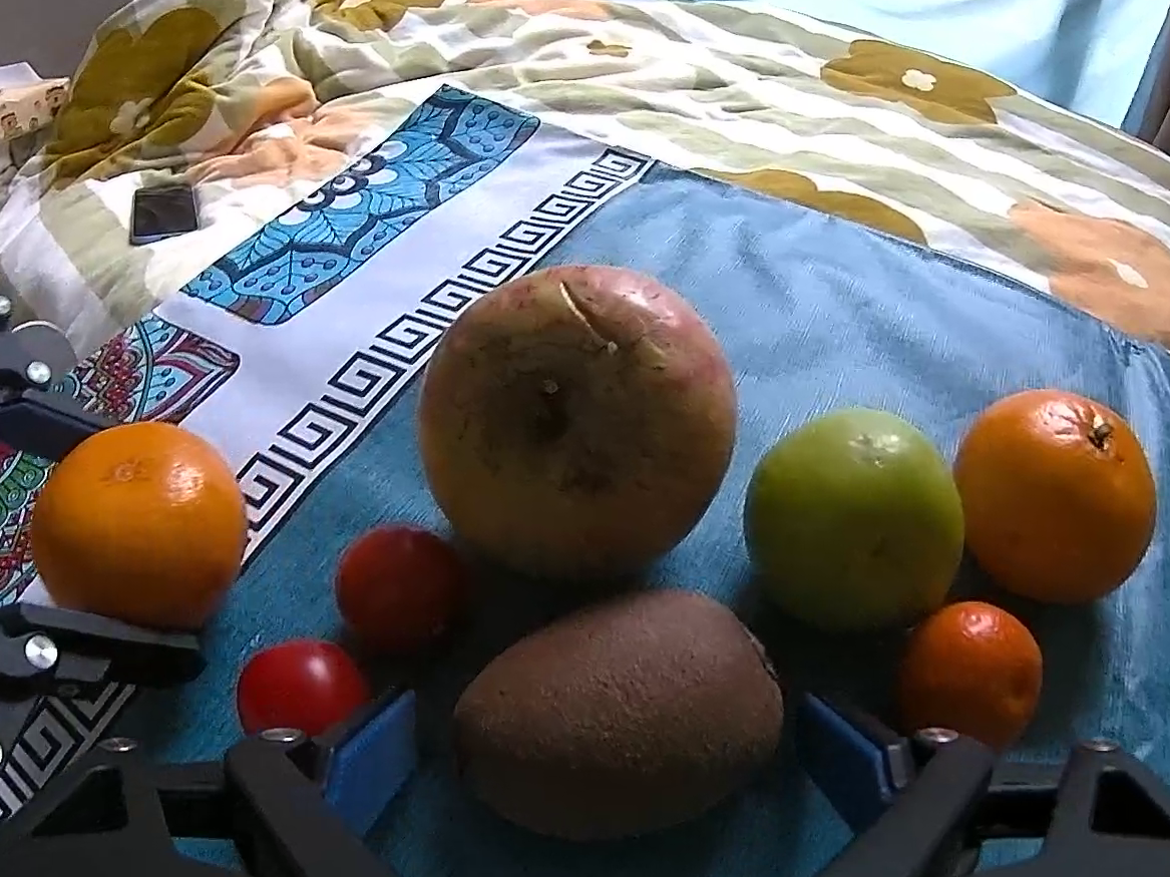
Operator: Scanning the photo from top to bottom, do you reach the green fruit at x=852, y=511 after the kiwi?
Robot: no
Operator: Copying the photo's arrangement of the kiwi and the green fruit at x=852, y=511 onto a shelf, which side would the kiwi occupy, right or left?
Robot: left
Operator: In image pixel coordinates, with x growing rightward, does the green fruit at x=852, y=511 have a larger x value than the kiwi?
Robot: yes
Operator: Which of the kiwi or the green fruit at x=852, y=511 leaves more empty space between itself and the top of the image?
Robot: the kiwi
